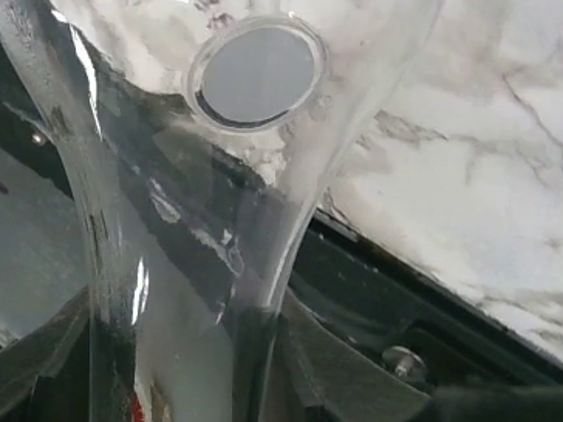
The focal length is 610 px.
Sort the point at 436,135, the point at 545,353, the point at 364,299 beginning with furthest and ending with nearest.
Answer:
the point at 364,299, the point at 545,353, the point at 436,135

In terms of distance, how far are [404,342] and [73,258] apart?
0.344 metres

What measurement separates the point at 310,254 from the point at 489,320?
0.358 feet

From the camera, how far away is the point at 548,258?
0.292 metres

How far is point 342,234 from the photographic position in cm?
35.7

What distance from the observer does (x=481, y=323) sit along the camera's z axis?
1.099ft

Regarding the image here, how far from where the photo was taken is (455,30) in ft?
0.841

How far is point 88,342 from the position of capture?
0.101 m

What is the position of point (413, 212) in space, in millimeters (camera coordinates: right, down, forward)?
(67, 1, 319)

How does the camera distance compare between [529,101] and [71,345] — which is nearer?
[71,345]

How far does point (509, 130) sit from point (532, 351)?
12.6cm

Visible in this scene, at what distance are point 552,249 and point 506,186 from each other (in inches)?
1.43

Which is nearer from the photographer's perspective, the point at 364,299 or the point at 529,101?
the point at 529,101

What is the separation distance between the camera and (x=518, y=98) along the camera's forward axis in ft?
0.846

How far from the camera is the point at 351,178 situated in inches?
13.00

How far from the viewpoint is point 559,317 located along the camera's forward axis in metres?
0.306

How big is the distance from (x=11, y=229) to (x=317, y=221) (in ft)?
1.322

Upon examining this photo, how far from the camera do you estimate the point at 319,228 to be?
36.6 centimetres

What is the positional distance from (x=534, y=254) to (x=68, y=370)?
256 mm

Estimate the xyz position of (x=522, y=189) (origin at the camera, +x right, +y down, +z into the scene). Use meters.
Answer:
(0.106, -0.010, 0.280)

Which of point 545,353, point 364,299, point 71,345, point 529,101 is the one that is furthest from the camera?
point 364,299

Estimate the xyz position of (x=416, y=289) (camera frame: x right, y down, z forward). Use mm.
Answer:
(75, 44, 349)

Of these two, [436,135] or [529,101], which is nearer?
[529,101]
